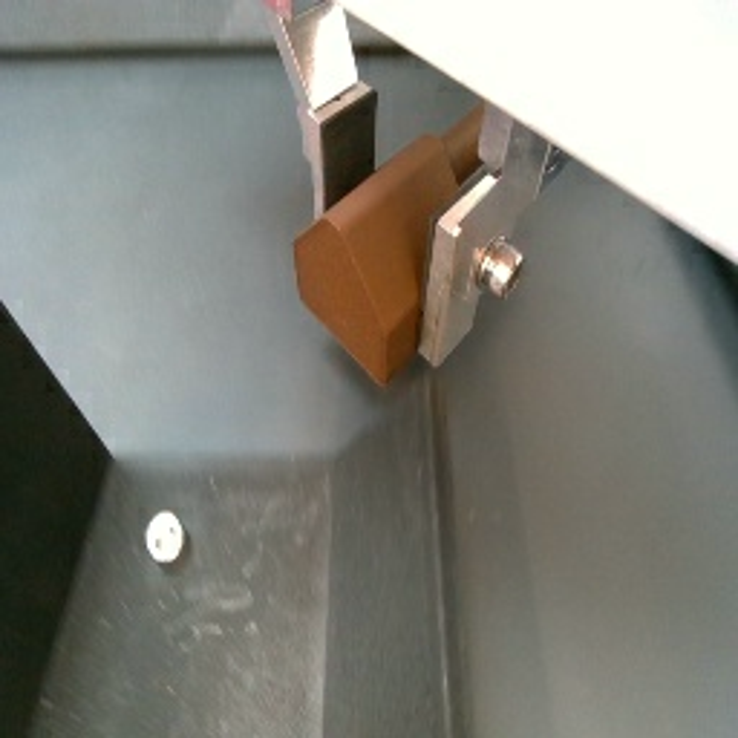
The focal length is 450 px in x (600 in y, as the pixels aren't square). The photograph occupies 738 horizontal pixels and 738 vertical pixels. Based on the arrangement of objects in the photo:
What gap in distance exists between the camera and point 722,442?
144 mm

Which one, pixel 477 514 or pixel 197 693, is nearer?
pixel 197 693

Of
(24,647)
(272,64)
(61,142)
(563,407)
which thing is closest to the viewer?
(24,647)

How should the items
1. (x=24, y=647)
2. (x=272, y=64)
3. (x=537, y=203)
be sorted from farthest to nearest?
1. (x=272, y=64)
2. (x=537, y=203)
3. (x=24, y=647)

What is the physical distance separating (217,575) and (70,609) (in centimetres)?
3.9

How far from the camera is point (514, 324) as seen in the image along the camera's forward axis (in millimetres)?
169

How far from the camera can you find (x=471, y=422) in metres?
0.150

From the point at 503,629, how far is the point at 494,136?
0.096m

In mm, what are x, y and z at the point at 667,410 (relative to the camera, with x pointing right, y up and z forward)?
(103, -10, 150)

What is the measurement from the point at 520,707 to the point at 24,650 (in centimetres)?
12.0

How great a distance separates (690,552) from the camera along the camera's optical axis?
0.420 ft

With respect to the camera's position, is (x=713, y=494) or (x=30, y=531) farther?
(x=713, y=494)

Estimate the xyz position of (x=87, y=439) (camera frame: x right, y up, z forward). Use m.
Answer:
(-0.078, -0.015, 0.129)

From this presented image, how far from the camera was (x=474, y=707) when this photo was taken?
112mm

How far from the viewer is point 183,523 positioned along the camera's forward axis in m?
0.130

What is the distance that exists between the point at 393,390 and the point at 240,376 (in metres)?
0.055

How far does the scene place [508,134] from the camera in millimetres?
108

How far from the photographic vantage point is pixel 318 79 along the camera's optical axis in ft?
0.436

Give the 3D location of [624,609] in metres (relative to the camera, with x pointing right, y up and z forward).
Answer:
(0.072, -0.048, 0.121)

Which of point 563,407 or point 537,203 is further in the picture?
point 537,203

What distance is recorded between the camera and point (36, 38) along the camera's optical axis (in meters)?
0.272

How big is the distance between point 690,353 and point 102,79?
0.318m

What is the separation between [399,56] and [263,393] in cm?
19.0
